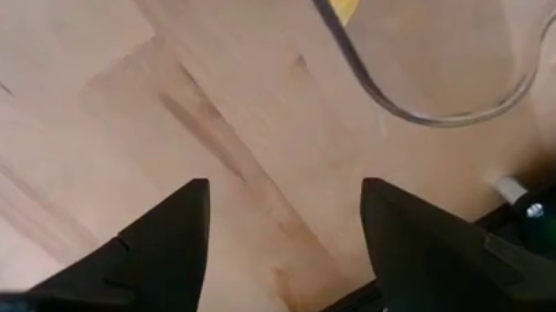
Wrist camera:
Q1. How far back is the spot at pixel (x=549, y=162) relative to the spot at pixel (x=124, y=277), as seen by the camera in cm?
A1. 21.9

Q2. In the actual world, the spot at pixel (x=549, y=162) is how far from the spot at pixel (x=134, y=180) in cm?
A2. 24.5

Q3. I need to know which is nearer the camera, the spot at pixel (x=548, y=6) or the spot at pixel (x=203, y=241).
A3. spot at pixel (x=203, y=241)

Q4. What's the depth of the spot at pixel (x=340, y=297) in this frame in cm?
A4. 30.6

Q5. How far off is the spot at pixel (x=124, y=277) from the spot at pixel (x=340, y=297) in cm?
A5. 26.7

